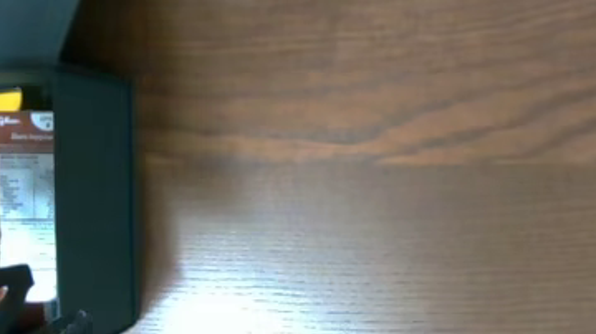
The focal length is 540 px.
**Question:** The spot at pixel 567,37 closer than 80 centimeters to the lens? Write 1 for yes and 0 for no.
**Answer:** 1

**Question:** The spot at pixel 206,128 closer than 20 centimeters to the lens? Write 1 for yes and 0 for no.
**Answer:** 0

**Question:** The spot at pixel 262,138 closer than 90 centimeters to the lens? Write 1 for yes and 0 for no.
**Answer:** 1

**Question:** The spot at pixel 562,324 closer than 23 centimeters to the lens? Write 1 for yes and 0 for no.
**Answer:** 0

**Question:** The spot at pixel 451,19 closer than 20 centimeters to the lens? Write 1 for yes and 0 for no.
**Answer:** 0

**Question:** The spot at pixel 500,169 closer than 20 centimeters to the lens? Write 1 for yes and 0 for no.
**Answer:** 0

